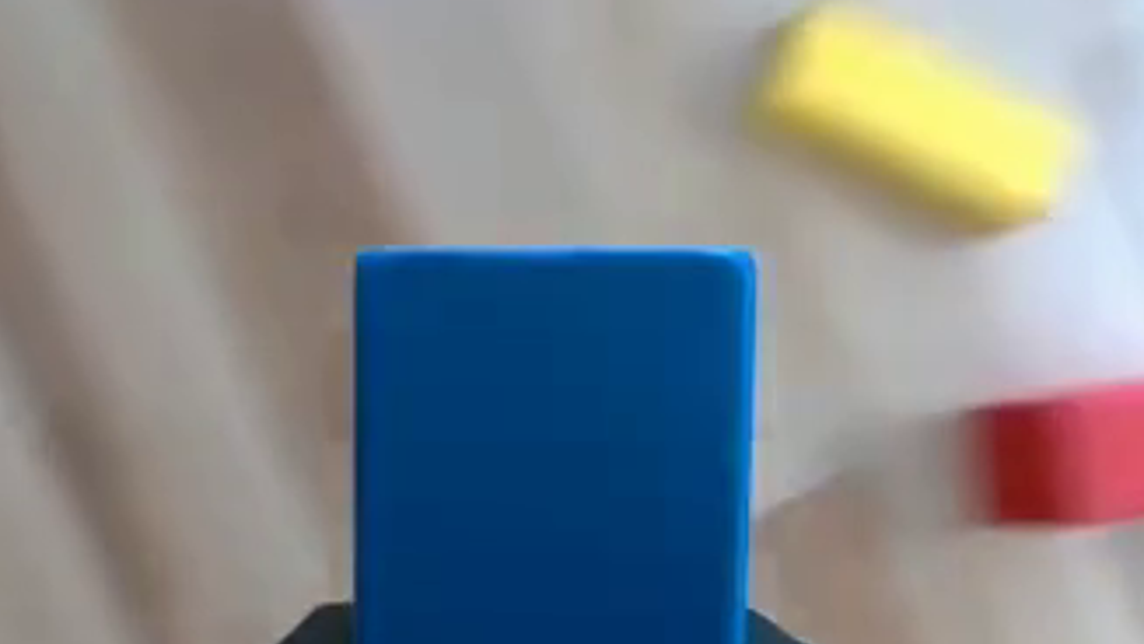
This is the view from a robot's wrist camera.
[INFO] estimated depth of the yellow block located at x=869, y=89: 25.2 cm
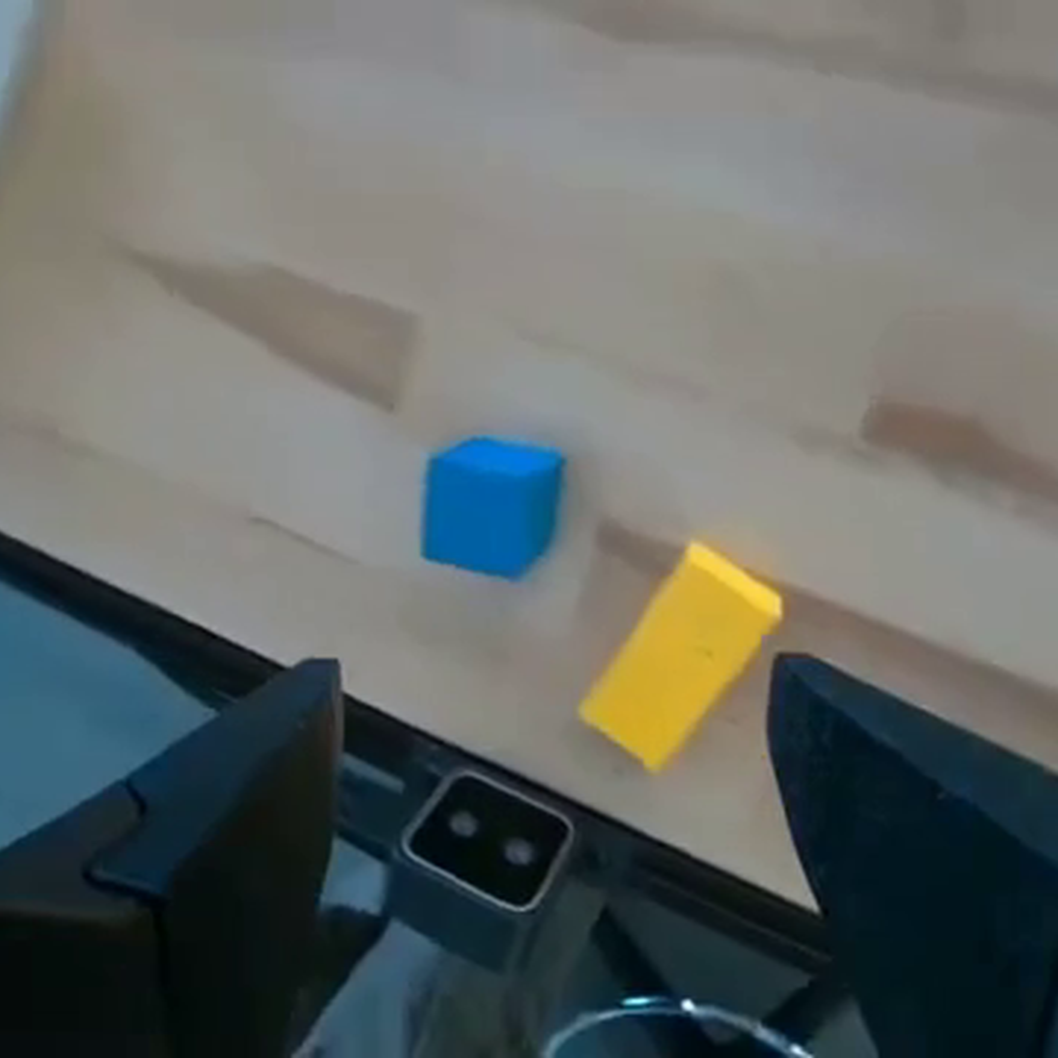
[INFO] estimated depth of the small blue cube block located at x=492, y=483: 25.4 cm
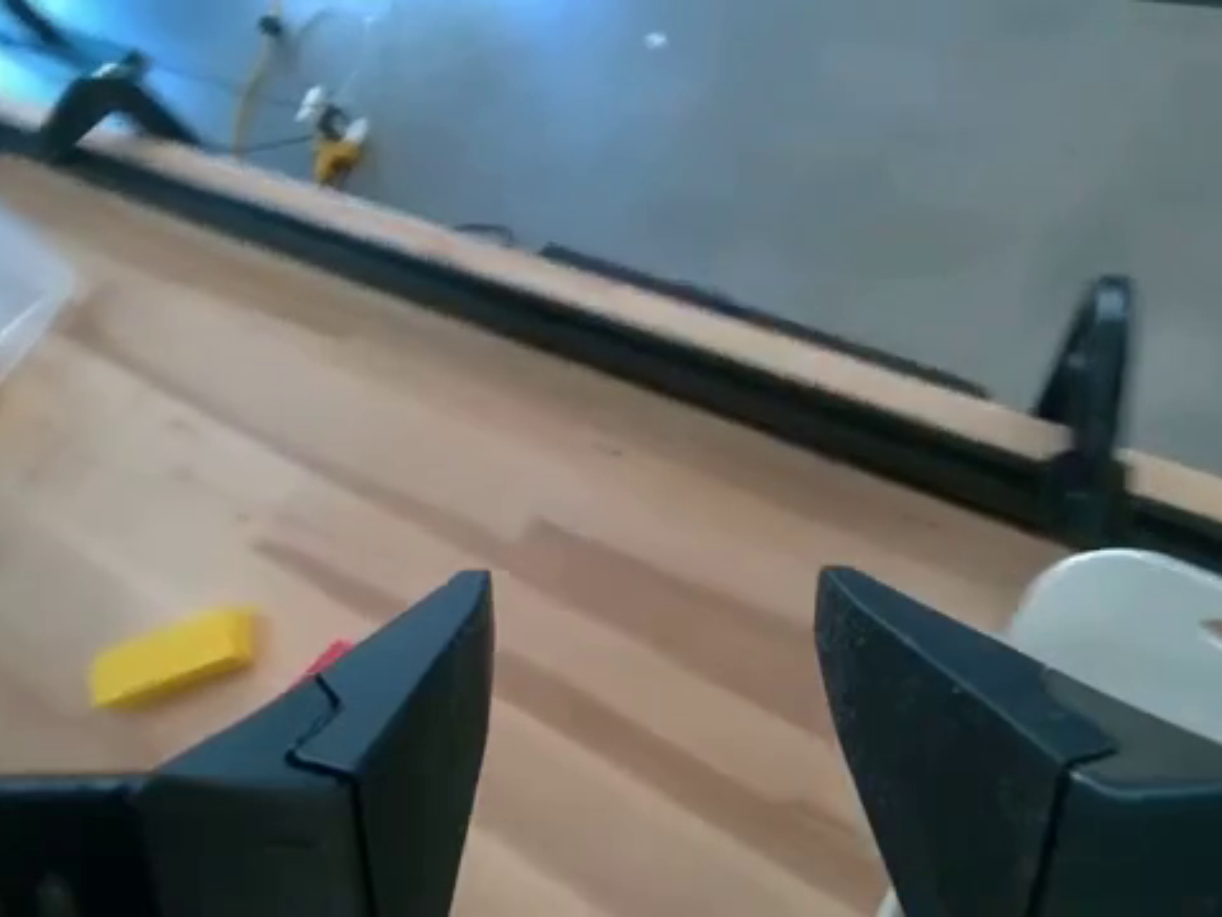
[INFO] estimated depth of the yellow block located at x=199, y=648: 35.6 cm
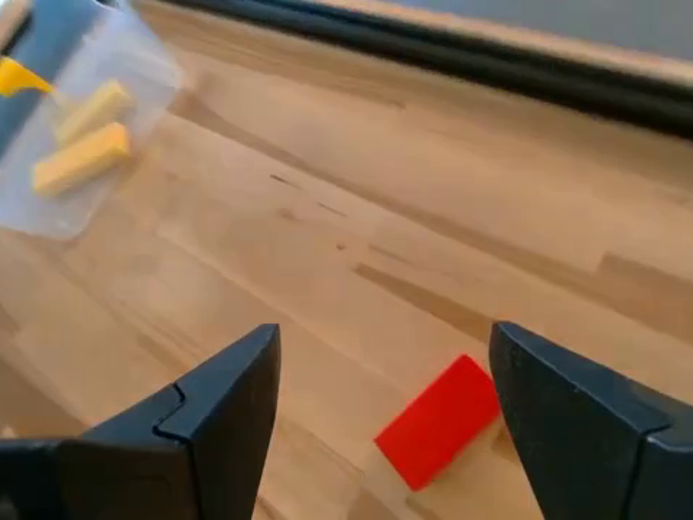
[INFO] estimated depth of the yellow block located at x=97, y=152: 38.2 cm
